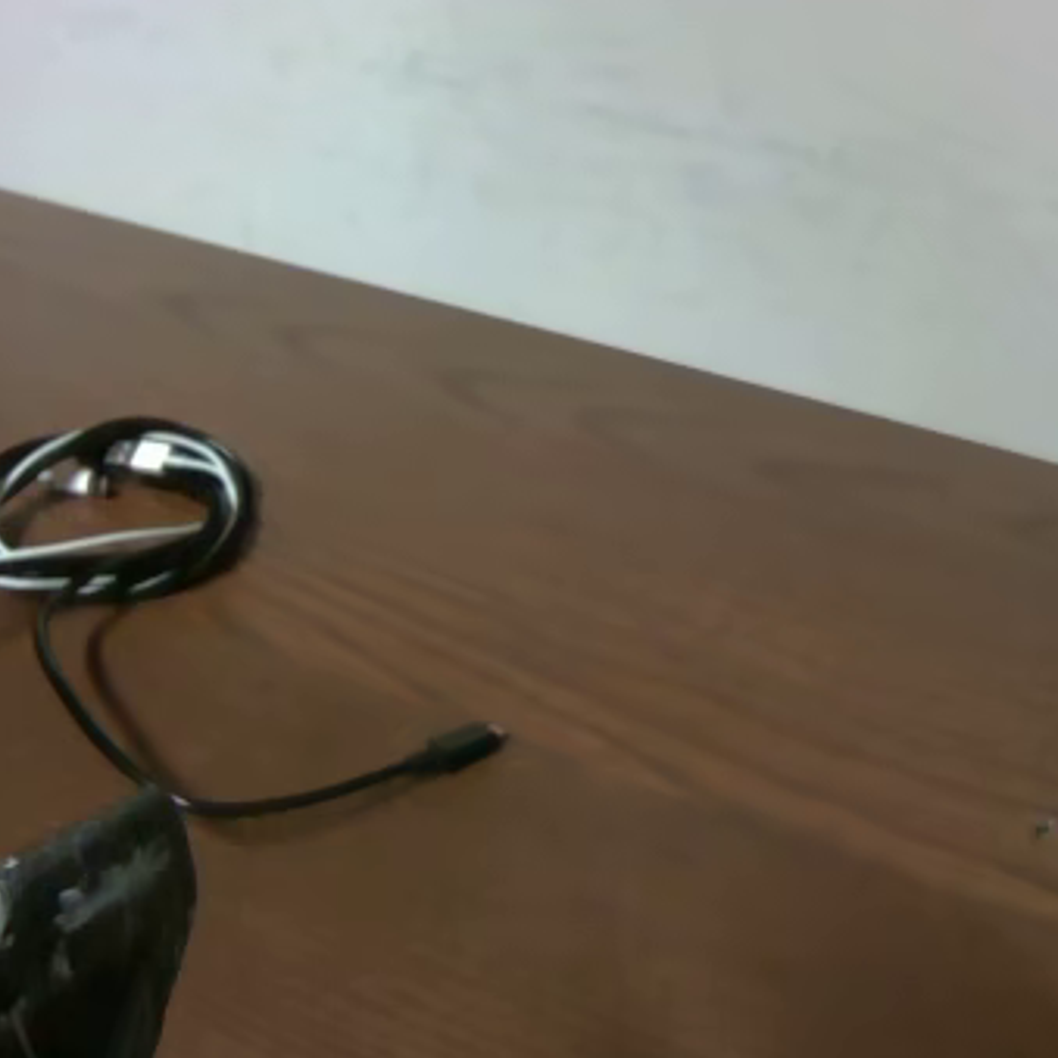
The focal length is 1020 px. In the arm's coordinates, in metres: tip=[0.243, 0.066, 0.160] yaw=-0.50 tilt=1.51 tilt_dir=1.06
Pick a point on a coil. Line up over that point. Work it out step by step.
Coil: pixel (110, 507)
Where the gripper would land: below the picture
Gap right in the picture ~ -0.230 m
Gap up in the picture ~ 0.317 m
Picture right, in the arm's axes = (cos(yaw), sin(yaw)) = (cos(-0.50), sin(-0.50)) = (0.878, -0.479)
Picture up, in the arm's axes = (-sin(yaw), cos(yaw)) = (0.479, 0.878)
Move = gap right * picture right + gap up * picture up = -0.230 * (0.878, -0.479) + 0.317 * (0.479, 0.878) = (-0.050, 0.388) m
New position = tip + move = (0.243, 0.066) + (-0.050, 0.388) = (0.193, 0.454) m
Length of the move = sqrt((-0.050)**2 + 0.388**2) = 0.391 m
Lined up before the move (within 0.02 m)? 0.391 >= 0.02, so no
